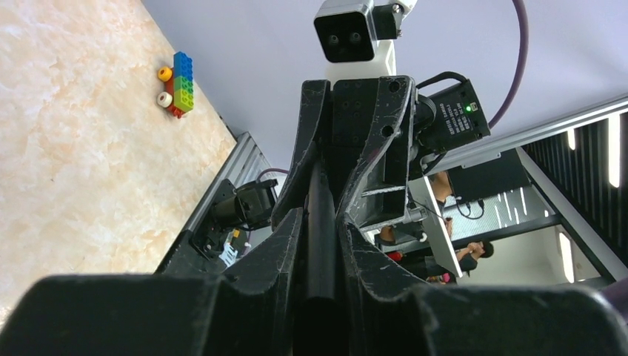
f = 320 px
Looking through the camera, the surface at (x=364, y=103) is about 0.24 m away.
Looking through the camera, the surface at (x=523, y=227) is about 4.33 m away.
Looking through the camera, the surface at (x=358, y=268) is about 0.09 m away.
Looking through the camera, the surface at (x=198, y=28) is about 0.75 m away.
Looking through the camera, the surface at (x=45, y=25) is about 0.45 m away.
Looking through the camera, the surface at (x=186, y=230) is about 0.57 m away.
